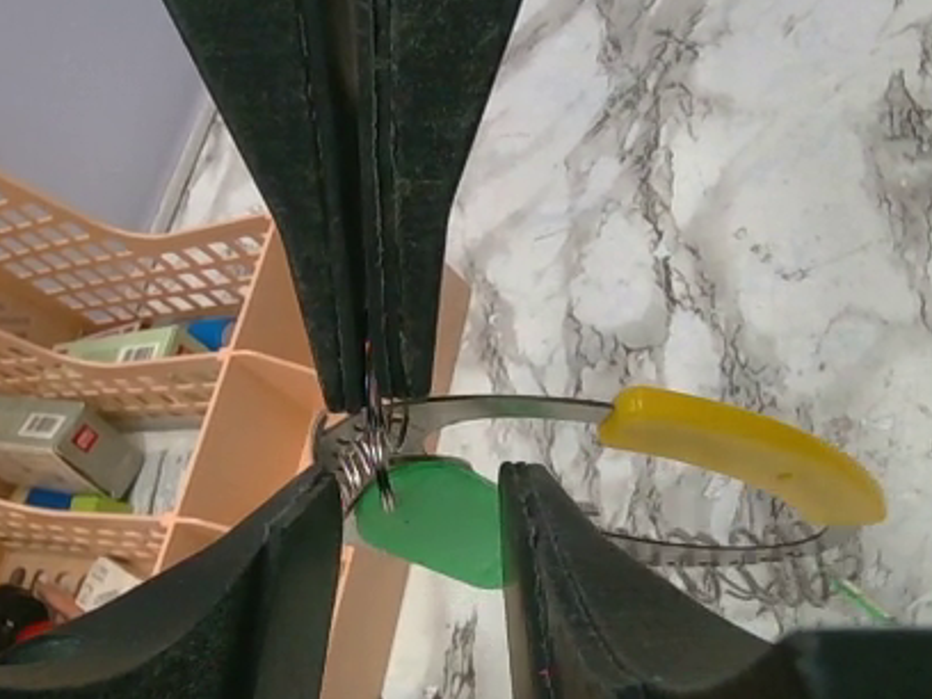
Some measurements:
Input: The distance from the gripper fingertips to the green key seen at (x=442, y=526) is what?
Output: 0.9 cm.
